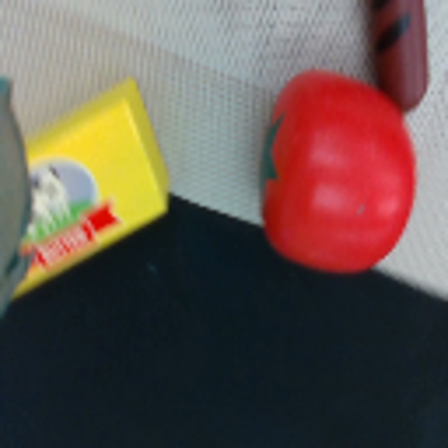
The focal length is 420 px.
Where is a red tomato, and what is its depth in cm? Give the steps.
Position in the image: (341, 169)
Opposite edges: (269, 162), (414, 186)
Span in the image = √((414 - 269)² + (186 - 162)²) = 147 px
Actual span ≈ 5.1 cm
Depth = focal length · actual span / span in the image = 420 · 5.1 / 147 = 14.6 cm
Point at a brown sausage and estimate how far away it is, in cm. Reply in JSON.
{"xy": [400, 43], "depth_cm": 15.6}
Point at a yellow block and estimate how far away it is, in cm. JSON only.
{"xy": [89, 183], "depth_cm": 16.6}
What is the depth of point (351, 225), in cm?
14.9
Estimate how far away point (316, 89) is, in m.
0.15
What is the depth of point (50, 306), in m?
0.20
